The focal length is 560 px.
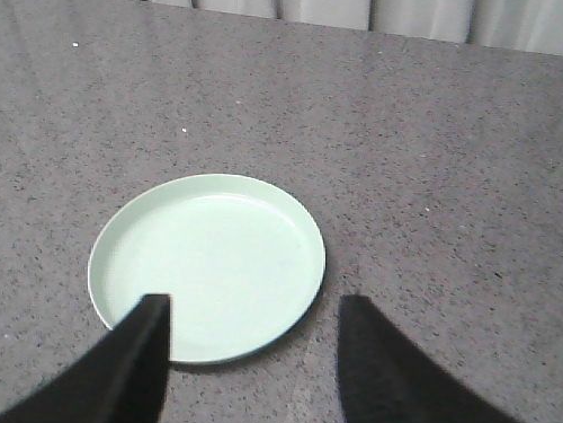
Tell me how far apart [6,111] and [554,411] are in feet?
1.909

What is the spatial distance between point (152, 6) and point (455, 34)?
16.14 inches

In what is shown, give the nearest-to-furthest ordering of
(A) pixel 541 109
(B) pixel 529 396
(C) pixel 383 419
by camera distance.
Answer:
(C) pixel 383 419
(B) pixel 529 396
(A) pixel 541 109

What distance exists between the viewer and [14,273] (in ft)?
1.449

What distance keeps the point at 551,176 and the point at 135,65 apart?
1.537 feet

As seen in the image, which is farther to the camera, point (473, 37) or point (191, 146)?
point (473, 37)

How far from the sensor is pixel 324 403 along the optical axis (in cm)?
36.8

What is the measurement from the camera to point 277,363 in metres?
0.387

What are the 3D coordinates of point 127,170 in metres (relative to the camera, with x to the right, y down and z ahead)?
(-0.148, -0.039, 0.529)

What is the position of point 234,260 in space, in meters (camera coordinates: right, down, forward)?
(-0.038, 0.039, 0.450)

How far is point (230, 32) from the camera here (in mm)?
717

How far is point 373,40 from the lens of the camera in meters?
0.696

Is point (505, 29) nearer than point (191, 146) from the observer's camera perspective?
No

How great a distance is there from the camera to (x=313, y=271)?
1.425ft

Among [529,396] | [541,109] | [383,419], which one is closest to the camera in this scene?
[383,419]

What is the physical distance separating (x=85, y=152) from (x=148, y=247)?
15.3cm

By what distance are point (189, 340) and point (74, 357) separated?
0.265 feet

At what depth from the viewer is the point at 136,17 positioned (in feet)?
2.460

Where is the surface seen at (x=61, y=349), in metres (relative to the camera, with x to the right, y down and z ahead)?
(-0.157, 0.098, 0.394)

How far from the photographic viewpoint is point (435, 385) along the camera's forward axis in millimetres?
84

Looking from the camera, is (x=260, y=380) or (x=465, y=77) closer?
(x=260, y=380)

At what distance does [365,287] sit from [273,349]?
89mm

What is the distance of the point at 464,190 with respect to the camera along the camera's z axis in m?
0.509
